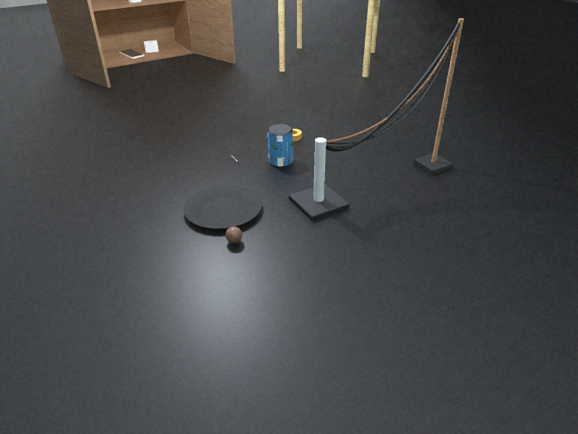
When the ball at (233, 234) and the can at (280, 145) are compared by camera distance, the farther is the can.
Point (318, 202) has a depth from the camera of 1.22 m.
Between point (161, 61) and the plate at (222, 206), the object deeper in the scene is point (161, 61).
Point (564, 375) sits 0.80 m from the camera.
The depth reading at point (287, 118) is 1.70 m.
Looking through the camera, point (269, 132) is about 1.35 m away.
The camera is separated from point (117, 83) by 2.02 m.
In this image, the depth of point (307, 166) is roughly 1.40 m.
